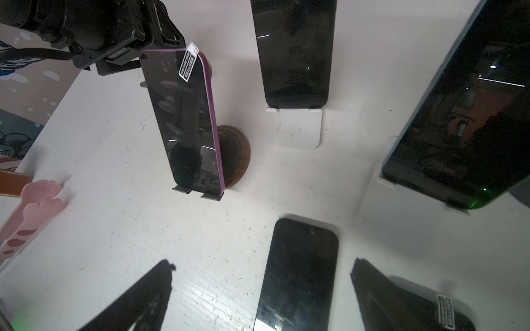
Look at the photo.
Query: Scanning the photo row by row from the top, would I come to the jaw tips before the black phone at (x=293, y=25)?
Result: No
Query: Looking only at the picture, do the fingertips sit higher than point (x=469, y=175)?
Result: No
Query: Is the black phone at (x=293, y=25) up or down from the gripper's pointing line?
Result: Up
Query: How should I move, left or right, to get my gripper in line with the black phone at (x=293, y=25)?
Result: Right
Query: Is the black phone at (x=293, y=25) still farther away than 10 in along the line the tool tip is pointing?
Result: No
